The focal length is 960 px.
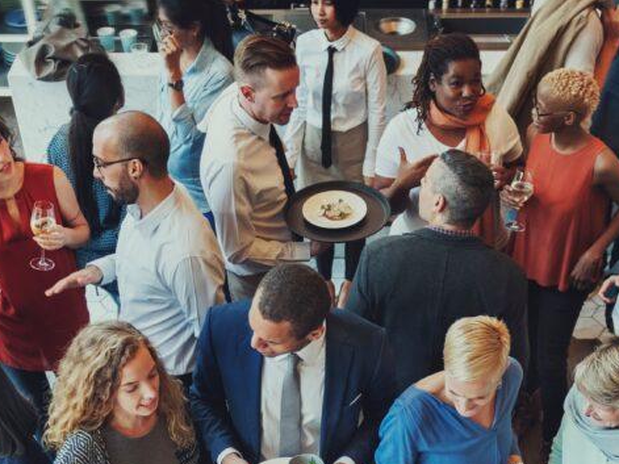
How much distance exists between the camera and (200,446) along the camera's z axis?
9.71ft

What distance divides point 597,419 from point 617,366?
18cm

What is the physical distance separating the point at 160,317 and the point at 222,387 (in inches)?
15.4

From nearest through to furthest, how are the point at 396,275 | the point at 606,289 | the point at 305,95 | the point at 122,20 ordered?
the point at 396,275, the point at 606,289, the point at 305,95, the point at 122,20

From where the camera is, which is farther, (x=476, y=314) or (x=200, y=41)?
(x=200, y=41)

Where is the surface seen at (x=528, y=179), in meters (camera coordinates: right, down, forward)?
(0.76, -0.18, 3.45)

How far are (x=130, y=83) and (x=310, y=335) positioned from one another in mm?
2812

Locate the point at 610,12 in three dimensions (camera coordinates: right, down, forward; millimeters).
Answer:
(1216, -895, 4092)

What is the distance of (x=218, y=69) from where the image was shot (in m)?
4.14

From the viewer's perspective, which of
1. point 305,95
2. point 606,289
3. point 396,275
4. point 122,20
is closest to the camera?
point 396,275

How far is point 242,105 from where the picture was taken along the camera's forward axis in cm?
338

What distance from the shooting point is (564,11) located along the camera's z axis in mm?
4040

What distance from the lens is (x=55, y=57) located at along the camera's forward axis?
15.6 feet

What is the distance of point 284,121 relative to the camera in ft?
11.2

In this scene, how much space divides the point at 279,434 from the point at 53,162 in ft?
4.73

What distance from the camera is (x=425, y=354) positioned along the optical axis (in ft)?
10.1

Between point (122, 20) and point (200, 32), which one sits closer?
point (200, 32)

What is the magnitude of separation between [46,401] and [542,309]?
6.19 ft

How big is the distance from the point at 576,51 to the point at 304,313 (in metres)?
2.14

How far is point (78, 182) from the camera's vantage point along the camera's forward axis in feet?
11.4

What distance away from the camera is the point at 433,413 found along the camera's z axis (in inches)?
101

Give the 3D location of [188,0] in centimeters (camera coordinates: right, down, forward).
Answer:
(-51, -97, 400)

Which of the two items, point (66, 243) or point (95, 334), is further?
point (66, 243)
